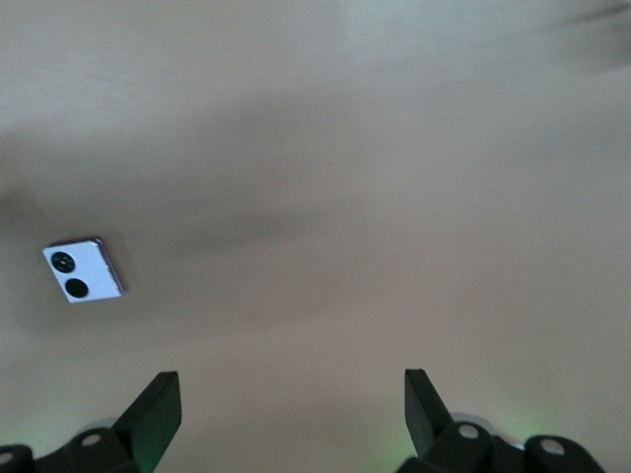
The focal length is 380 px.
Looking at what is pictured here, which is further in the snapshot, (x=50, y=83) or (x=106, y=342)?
(x=106, y=342)

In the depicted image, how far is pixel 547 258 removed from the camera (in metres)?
0.476

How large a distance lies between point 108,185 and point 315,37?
294 millimetres

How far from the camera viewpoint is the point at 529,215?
452mm

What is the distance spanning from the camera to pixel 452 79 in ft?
1.287

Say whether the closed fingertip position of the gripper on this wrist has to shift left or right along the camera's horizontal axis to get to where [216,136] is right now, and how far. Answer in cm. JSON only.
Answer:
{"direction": "left", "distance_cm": 10.3}

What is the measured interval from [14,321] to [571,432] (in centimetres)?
87.0

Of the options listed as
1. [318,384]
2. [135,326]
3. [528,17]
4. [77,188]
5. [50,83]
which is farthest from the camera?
[318,384]

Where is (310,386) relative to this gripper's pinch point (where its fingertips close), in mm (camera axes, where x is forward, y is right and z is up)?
(419, -1, -168)

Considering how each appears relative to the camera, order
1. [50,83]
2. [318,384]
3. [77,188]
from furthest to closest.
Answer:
[318,384], [77,188], [50,83]

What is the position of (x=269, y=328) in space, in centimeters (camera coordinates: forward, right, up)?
(53.8, -6.8, -12.8)

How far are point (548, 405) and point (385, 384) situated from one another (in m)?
0.256

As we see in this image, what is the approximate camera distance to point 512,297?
1.646 ft

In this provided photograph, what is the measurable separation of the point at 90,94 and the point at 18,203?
178 mm

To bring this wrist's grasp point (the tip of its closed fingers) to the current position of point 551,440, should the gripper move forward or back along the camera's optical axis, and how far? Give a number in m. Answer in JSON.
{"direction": "back", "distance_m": 0.068}

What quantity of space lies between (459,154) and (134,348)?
521 millimetres

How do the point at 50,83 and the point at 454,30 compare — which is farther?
the point at 50,83

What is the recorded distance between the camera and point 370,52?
1.261 feet

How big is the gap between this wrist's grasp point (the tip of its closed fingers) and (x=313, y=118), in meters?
0.314

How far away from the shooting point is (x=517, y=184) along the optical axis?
43.7 centimetres

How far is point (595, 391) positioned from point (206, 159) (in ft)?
2.123

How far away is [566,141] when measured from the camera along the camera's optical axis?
41.4cm

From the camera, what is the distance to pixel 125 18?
1.240 feet

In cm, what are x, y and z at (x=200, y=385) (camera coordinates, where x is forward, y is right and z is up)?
(59.0, -18.2, -23.0)

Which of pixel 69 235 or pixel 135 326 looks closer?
pixel 69 235

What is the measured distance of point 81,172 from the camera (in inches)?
17.65

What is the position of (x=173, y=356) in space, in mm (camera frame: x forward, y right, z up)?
(566, -216, -176)
